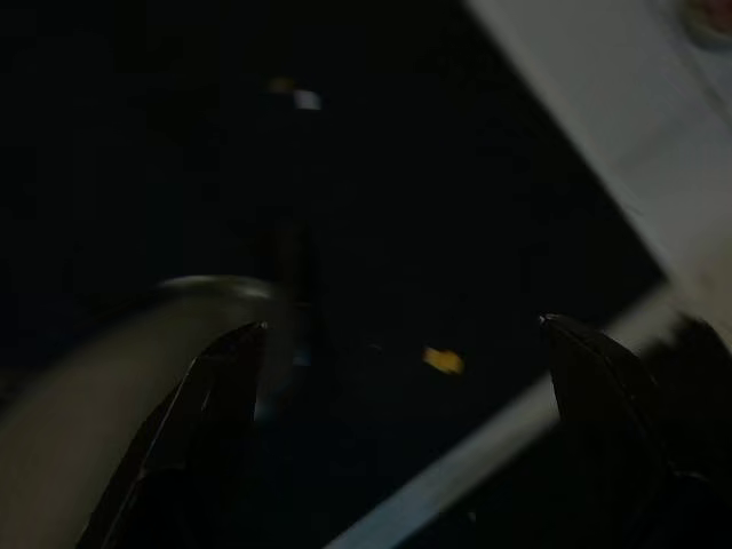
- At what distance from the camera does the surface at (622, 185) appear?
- 60.6 centimeters
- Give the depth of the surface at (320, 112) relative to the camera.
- 63.2 centimeters
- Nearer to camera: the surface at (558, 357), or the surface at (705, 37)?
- The surface at (558, 357)
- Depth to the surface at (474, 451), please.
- 59.2 centimeters
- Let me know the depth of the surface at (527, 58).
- 61.8 centimeters
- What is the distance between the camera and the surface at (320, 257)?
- 60.6 centimeters
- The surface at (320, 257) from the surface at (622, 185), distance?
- 41.1 centimeters
